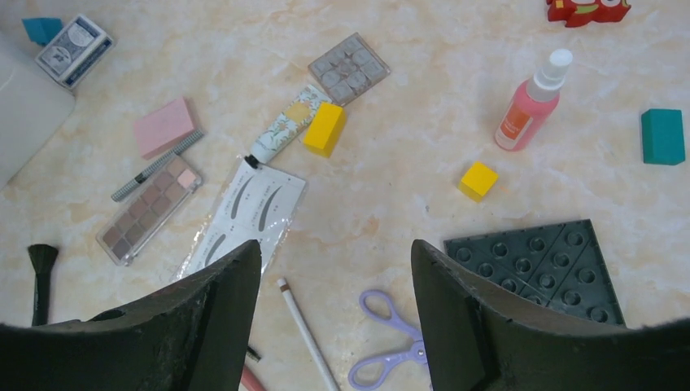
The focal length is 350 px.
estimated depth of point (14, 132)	0.420 m
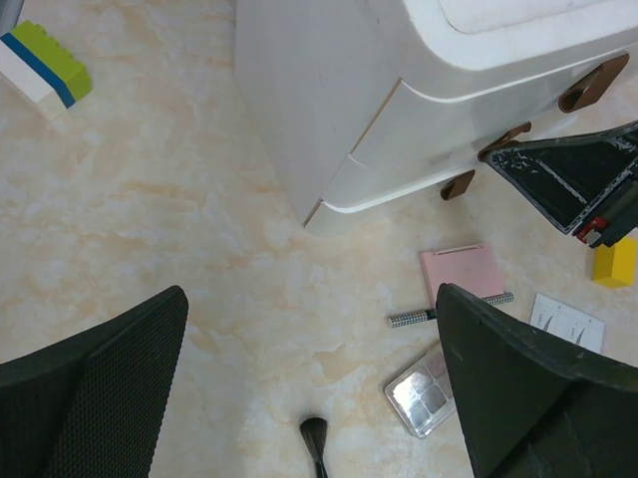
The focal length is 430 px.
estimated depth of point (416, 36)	0.162 m
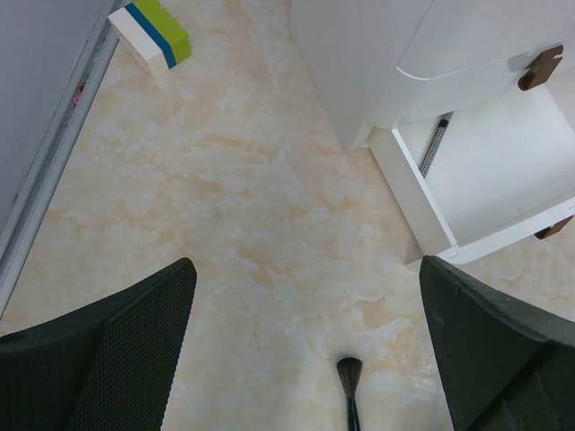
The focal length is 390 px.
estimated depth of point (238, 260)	0.372 m
